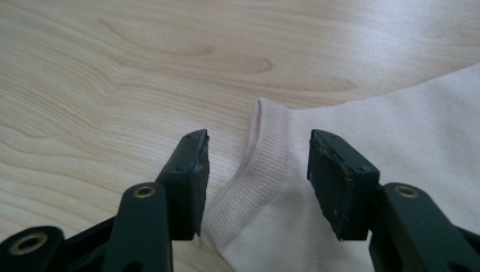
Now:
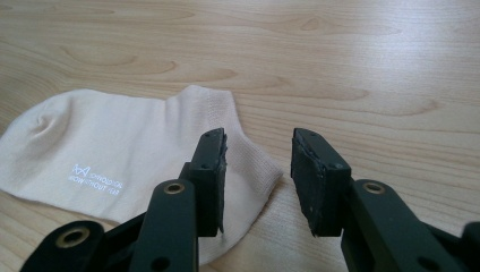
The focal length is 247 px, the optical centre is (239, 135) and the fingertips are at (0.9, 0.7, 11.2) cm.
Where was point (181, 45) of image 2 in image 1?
[272, 39]
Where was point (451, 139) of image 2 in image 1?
out of view
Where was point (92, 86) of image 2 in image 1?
[160, 81]
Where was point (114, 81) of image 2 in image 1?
[191, 77]
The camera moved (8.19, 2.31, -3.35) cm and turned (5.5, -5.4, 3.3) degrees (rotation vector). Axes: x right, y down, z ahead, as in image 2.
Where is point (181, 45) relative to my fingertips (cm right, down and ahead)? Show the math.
Match in image 1: (272, 39)
Lens distortion: small
With the camera's turn undone = (272, 39) rotated by (-5.5, 5.4, -3.3) degrees = (290, 62)
Shift in x = 290 - 181 = 109 px
Pixels from centre = 290 - 239 = 51 px
Depth = (focal length × move right - pixels from centre × move ahead) / shift = (247 × 8.19 - 51 × (-3.35)) / 109 = (2022.93 - (-170.85)) / 109 = 2193.78 / 109 = 20.1 cm
Right of the camera = (x - centre x) × depth / focal length = (181 - 239) × 20.1 / 247 = -4.7 cm
Down from the camera = (y - centre y) × depth / focal length = (45 - 135) × 20.1 / 247 = -7.3 cm
Offset = (right, down, depth) - fingertips = (-4.7, -7.3, 20.1) - (0.9, 0.7, 11.2) = (-5.6, -8.0, 8.9) cm
Between the fingers? no
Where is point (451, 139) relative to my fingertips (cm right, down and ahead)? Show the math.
Match in image 1: out of view, so can't triangulate
Estimated depth ≈ 11.8 cm
Right of the camera = (x - centre x) × depth / focal length = (451 - 239) × 11.8 / 247 = 10.1 cm
Down from the camera = (y - centre y) × depth / focal length = (139 - 135) × 11.8 / 247 = 0.2 cm
Offset = (right, down, depth) - fingertips = (10.1, 0.2, 11.8) - (0.9, 0.7, 11.2) = (9.2, -0.5, 0.6) cm
Between the fingers? no
